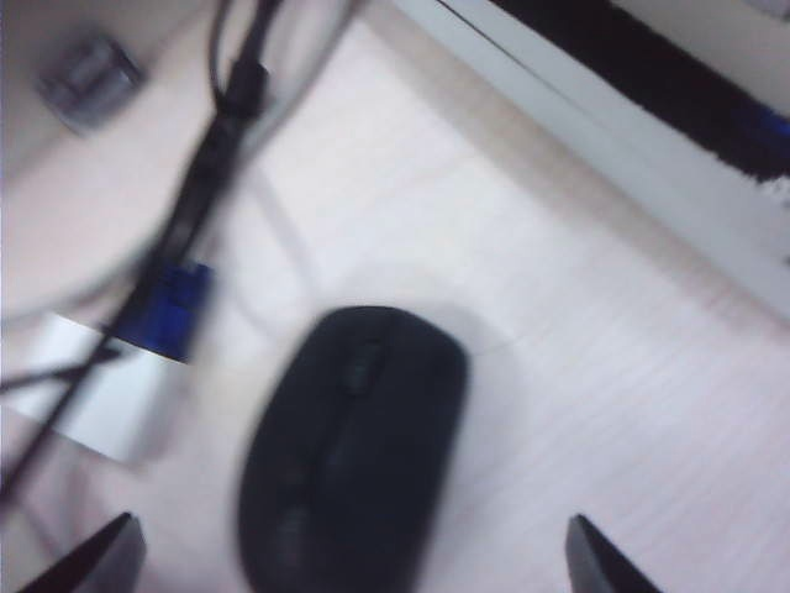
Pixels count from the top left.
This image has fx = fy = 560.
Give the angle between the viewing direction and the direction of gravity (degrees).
25
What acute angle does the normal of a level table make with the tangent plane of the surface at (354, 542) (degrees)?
71
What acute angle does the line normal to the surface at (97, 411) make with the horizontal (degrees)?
88
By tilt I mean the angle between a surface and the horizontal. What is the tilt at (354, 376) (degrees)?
14
